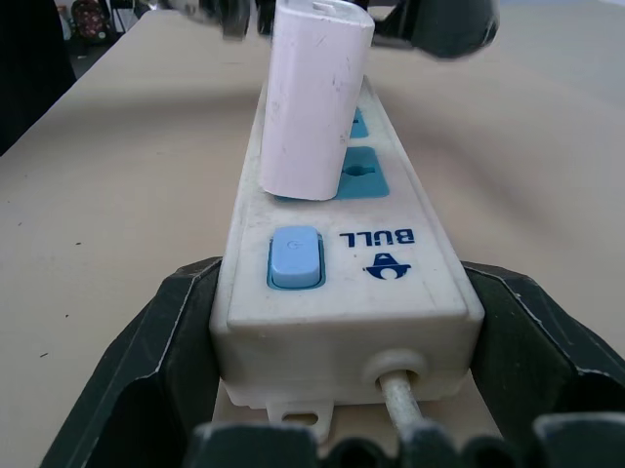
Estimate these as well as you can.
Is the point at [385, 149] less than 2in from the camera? no
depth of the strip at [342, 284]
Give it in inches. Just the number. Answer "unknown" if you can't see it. 3.3
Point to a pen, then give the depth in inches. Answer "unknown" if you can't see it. unknown
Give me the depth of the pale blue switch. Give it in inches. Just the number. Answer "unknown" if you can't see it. 3.4
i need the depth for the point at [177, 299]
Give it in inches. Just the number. 2.8
